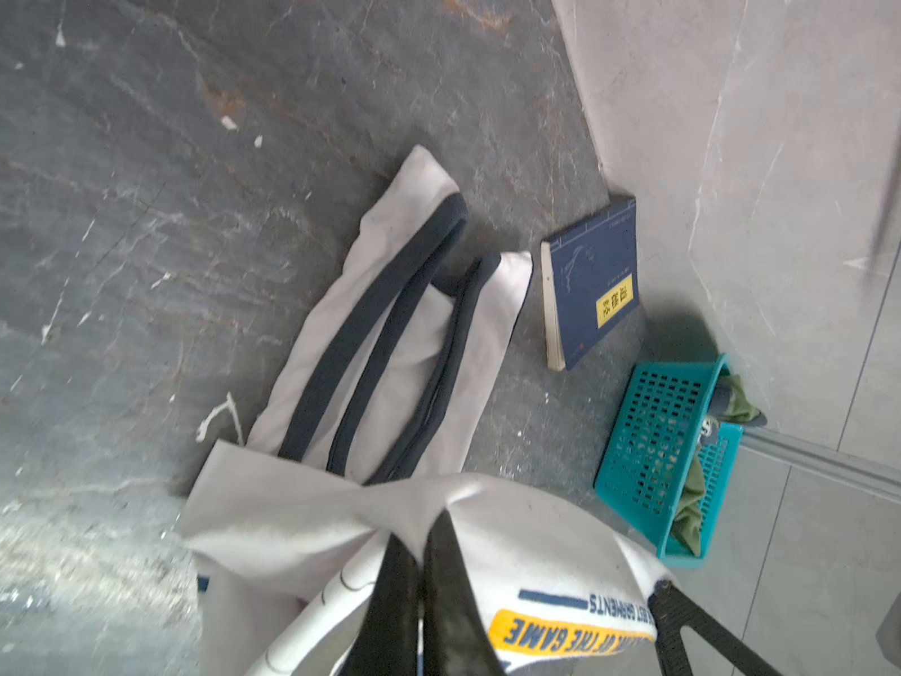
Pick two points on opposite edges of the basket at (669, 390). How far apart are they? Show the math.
True size ≈ 21.6 cm
Opposite edges: (646, 537), (696, 363)
Size in pixels = sqrt((696 - 646)^2 + (537 - 363)^2) = 181 px
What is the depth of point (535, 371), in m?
0.39
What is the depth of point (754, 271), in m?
0.44
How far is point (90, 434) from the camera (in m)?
0.17
